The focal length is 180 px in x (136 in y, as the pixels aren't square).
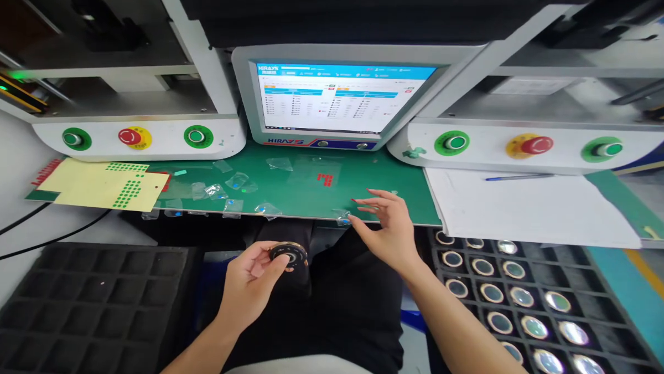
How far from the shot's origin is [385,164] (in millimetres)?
444

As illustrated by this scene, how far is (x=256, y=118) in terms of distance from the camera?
0.974ft

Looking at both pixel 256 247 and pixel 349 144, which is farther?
pixel 349 144

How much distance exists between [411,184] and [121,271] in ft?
2.225

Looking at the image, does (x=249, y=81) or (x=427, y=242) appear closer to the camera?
(x=249, y=81)

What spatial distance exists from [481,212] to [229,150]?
50.7 centimetres

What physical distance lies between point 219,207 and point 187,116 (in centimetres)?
24.1

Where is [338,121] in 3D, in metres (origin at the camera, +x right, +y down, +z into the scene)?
(0.007, -0.153, 0.333)

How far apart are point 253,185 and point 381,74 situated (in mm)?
294

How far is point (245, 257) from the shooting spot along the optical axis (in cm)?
18.5

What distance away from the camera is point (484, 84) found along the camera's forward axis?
436 millimetres

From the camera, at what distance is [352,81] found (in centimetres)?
25.9

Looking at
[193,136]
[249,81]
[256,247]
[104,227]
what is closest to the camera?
[256,247]

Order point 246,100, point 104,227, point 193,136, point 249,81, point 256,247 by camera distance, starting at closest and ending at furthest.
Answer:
1. point 256,247
2. point 249,81
3. point 246,100
4. point 193,136
5. point 104,227

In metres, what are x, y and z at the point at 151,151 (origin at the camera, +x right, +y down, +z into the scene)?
(-0.361, -0.097, 0.272)

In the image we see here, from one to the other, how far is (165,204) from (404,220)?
41.0cm

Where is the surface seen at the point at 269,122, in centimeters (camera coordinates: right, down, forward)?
(-11.7, -16.2, 31.7)

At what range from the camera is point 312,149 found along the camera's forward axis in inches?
16.33

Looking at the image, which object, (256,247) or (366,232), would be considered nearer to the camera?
(256,247)

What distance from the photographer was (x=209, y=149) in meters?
0.307

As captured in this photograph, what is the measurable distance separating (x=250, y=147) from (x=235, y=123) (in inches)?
3.41

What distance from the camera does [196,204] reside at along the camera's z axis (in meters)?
0.283

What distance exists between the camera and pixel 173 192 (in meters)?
0.281
